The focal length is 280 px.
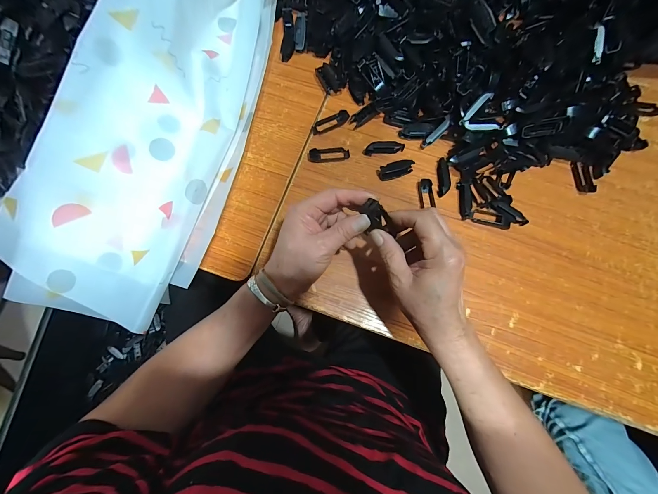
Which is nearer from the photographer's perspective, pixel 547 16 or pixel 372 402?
pixel 372 402

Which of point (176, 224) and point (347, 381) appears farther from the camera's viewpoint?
point (347, 381)

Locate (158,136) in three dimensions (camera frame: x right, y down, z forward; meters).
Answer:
(-0.233, -0.151, 0.380)

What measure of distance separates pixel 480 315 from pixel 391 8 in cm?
45.5

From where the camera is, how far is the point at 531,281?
36.5cm

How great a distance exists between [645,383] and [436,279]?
0.329 meters

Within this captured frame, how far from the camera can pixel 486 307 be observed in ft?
1.169

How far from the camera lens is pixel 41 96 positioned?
1.191ft

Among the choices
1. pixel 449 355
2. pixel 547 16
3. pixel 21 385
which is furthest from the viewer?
pixel 21 385

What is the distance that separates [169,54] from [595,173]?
0.607m

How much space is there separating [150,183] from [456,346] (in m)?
0.417

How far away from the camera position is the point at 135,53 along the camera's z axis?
357 mm

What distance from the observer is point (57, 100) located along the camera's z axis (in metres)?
0.328

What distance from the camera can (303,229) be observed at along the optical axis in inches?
10.91

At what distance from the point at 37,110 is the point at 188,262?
0.283 metres

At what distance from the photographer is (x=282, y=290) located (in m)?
0.279

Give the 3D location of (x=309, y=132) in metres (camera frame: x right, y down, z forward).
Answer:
(-0.028, -0.169, 0.409)

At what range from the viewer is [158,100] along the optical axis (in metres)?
0.380

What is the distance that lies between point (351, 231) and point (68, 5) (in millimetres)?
470

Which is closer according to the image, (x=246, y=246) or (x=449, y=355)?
(x=449, y=355)

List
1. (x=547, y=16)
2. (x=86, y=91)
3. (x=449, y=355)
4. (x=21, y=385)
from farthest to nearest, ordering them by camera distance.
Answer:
(x=21, y=385) → (x=547, y=16) → (x=86, y=91) → (x=449, y=355)

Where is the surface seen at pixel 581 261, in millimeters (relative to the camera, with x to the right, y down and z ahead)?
(337, 20, 371)

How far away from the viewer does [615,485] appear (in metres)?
0.462
